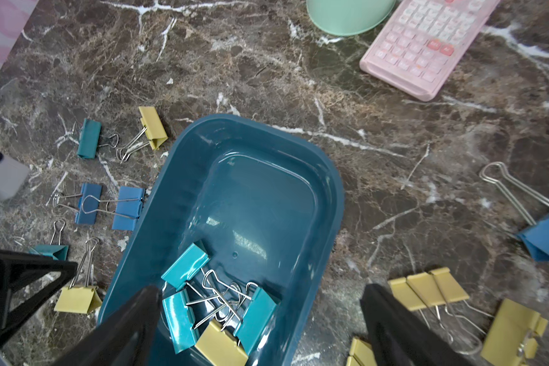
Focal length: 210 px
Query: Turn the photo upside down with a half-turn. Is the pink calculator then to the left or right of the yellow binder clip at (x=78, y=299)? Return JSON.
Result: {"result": "left"}
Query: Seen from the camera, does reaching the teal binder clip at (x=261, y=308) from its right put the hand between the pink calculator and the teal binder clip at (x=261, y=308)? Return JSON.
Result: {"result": "yes"}
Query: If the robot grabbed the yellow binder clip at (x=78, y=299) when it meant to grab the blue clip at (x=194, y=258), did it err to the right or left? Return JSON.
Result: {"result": "left"}
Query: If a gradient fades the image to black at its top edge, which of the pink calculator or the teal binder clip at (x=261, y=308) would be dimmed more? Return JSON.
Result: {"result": "the pink calculator"}
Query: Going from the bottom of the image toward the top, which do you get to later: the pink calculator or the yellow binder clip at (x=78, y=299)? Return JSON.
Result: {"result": "the pink calculator"}
